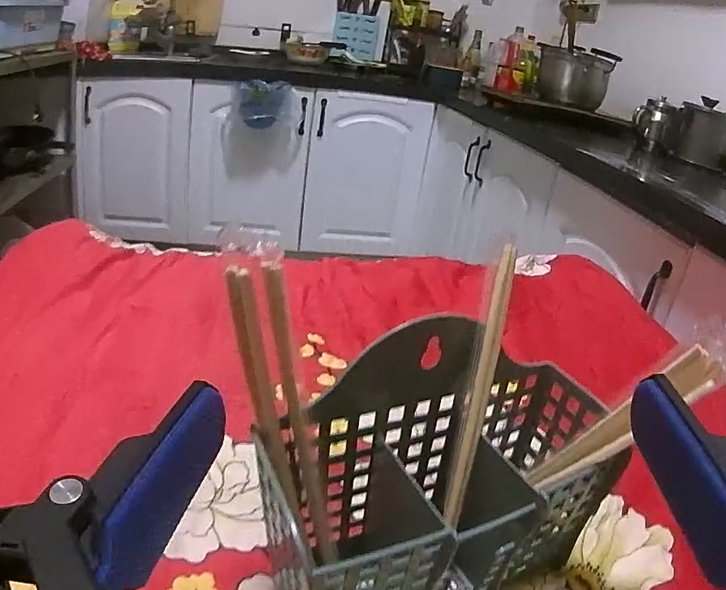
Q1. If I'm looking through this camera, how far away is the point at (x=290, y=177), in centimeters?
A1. 166.1cm

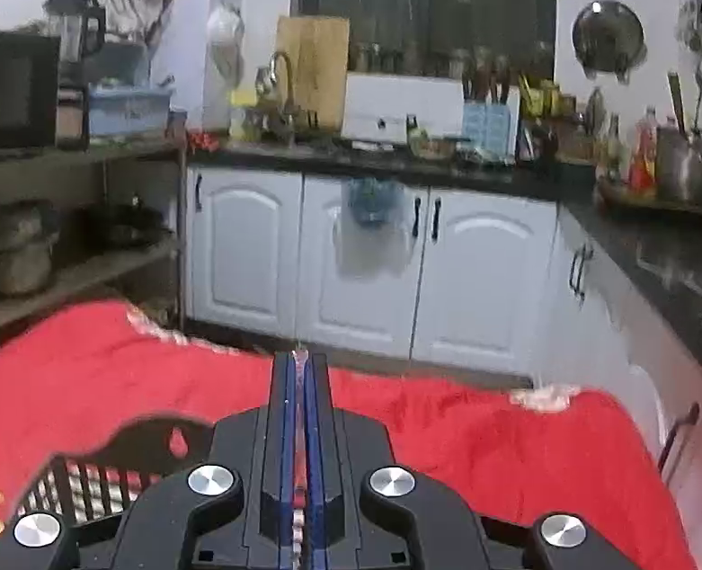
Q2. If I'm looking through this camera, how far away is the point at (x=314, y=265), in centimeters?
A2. 184.8cm

